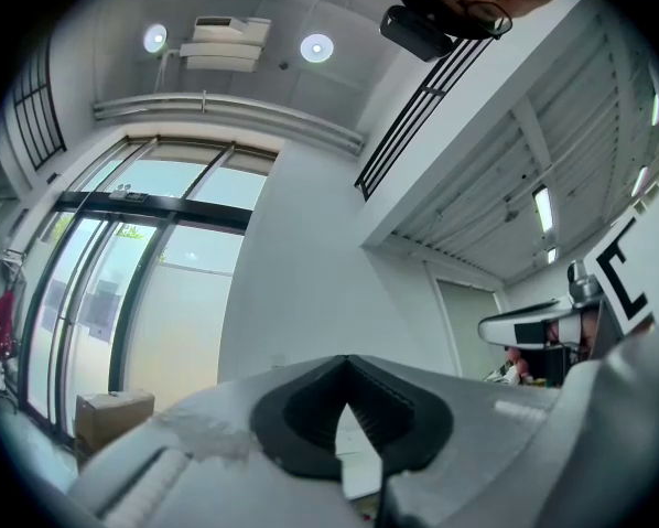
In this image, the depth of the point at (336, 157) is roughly 3059 mm.
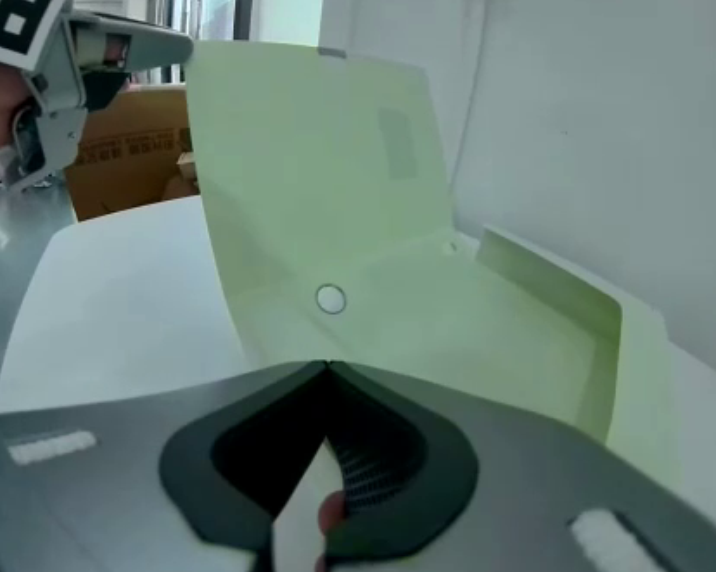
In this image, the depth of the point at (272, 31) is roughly 888 mm.
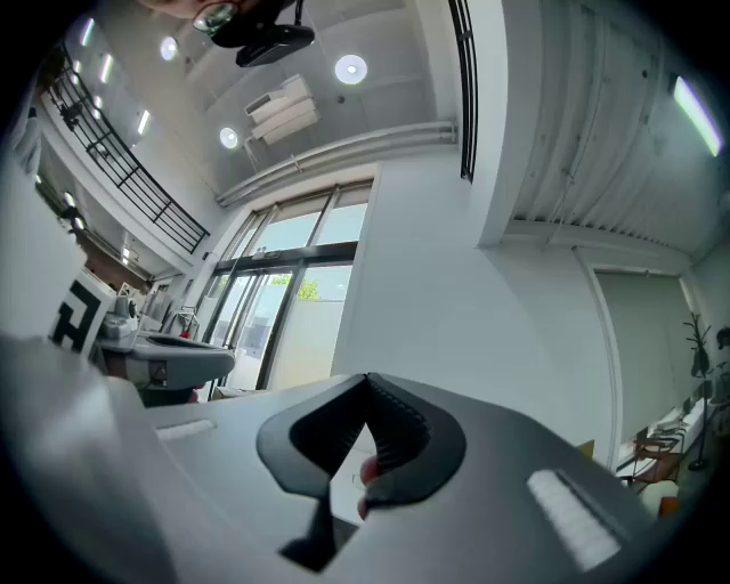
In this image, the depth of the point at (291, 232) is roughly 3224 mm.
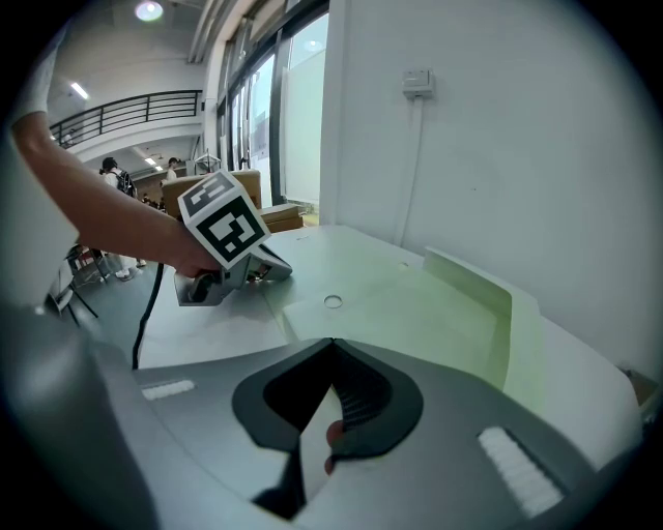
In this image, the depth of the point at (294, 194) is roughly 1365 mm.
